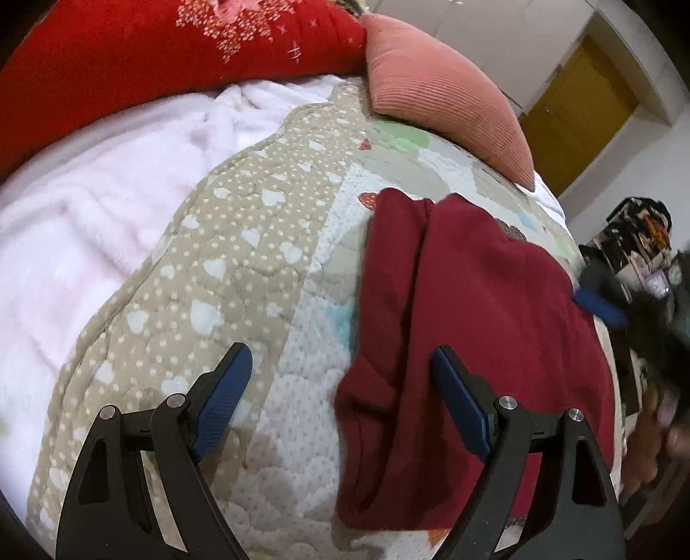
- nearer item, the dark red garment at x=475, y=328 vs the spot at pixel x=412, y=78: dark red garment at x=475, y=328
- the quilted cotton bedspread at x=242, y=267 observed depth (centimeters): 14
- spatial distance the quilted cotton bedspread at x=242, y=267 to the dark red garment at x=475, y=328 (centimeters): 13
- the spot at pixel x=150, y=268 ↔ the spot at pixel x=388, y=490 distance (centimeters): 15
- the spot at pixel x=340, y=407 distance from lens (centimeters): 11
- viewer distance to the spot at pixel x=388, y=490 (centimeters): 8
